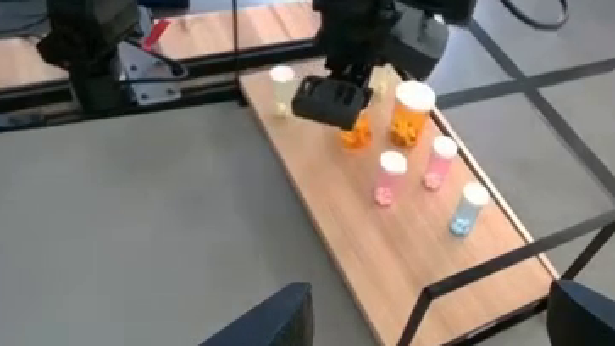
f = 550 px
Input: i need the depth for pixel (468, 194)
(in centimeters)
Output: 52.5 cm
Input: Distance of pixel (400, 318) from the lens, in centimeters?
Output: 50.2 cm
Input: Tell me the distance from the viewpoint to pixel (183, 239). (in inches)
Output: 23.5 in
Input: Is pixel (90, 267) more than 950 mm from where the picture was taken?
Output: No
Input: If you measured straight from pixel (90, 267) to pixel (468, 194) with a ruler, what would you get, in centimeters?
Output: 37.7 cm
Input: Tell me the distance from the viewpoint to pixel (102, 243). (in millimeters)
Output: 590 mm
